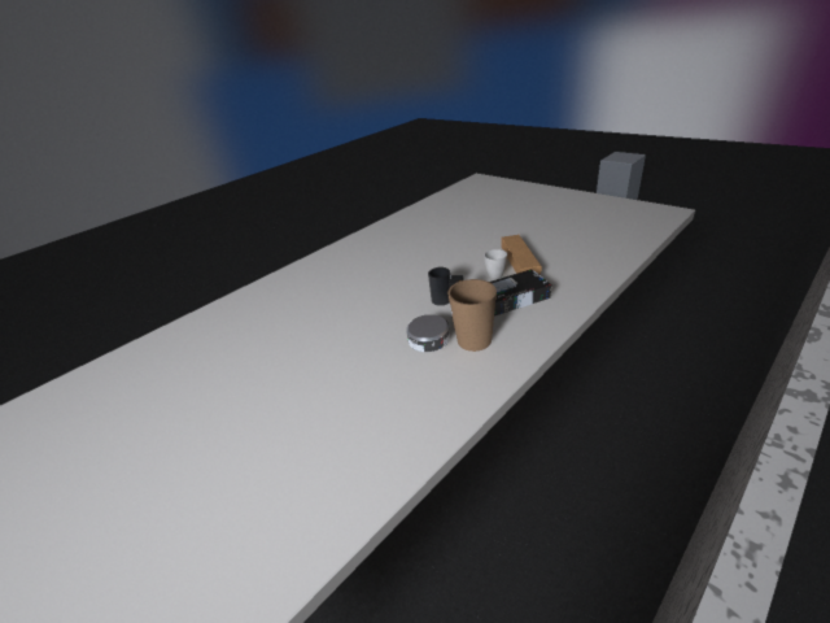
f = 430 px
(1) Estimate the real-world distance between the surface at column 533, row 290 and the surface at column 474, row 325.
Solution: 204 mm
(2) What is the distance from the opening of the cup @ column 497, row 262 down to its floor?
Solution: 49 mm
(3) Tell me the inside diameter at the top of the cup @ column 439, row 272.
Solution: 40 mm
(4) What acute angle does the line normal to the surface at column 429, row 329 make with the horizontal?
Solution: 90°
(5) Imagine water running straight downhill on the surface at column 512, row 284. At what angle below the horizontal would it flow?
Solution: 0°
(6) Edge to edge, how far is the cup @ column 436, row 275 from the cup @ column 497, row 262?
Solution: 108 mm
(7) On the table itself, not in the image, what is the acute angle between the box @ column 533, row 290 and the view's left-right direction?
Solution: 20°
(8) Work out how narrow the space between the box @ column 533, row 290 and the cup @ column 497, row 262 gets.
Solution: 43 mm
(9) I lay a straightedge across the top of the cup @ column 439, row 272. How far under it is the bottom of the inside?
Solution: 69 mm
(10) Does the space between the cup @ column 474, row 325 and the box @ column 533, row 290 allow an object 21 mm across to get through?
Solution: yes
